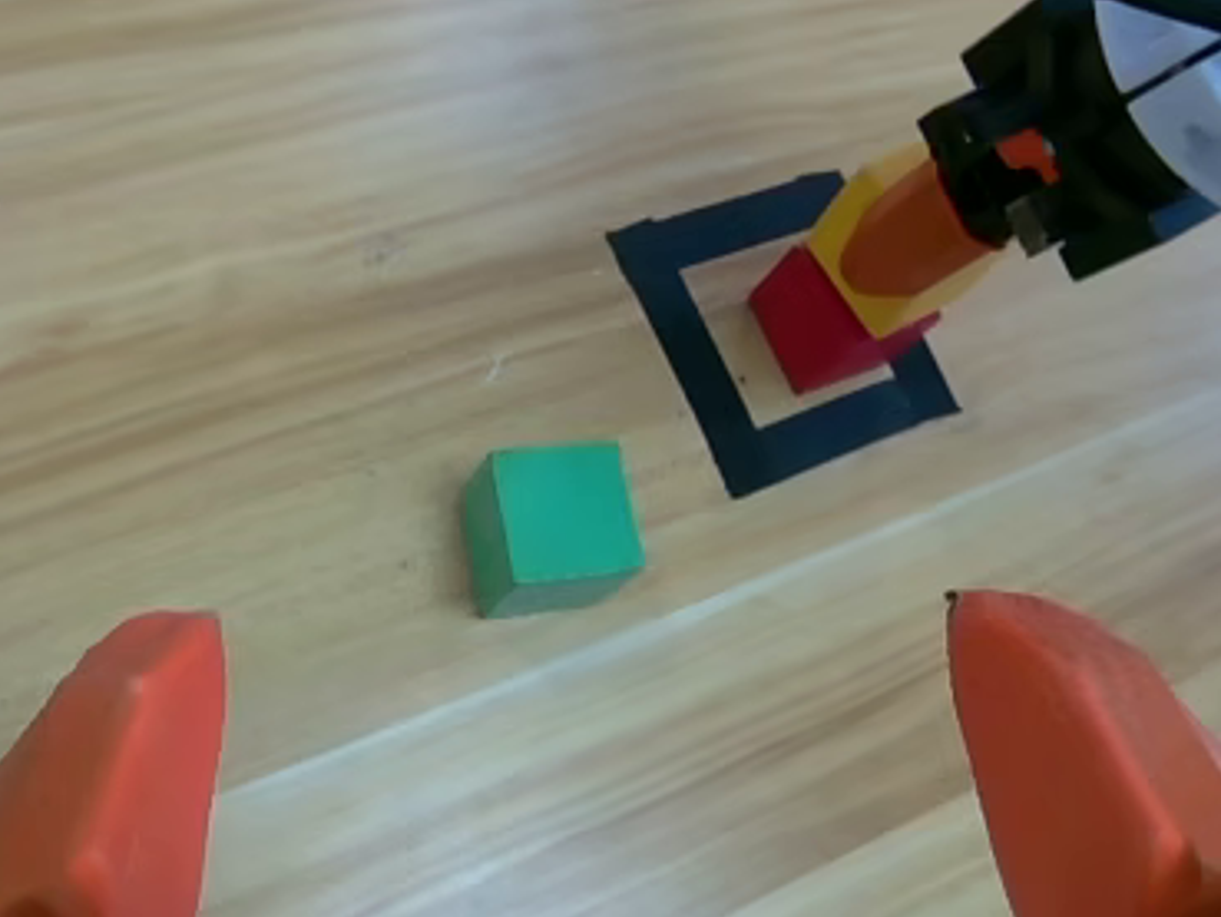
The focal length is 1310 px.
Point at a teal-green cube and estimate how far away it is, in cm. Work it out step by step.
Position in the image: (547, 514)
Endpoints: (469, 538), (633, 516)
Apparent size = sqrt((633 - 469)^2 + (538 - 516)^2) = 165 px
True size ≈ 5.0 cm
Depth = focal length * true size / apparent size = 1310 * 5.0 / 165 = 39.7 cm
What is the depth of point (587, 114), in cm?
46.3
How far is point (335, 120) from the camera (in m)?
0.435
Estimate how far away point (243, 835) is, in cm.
36.5
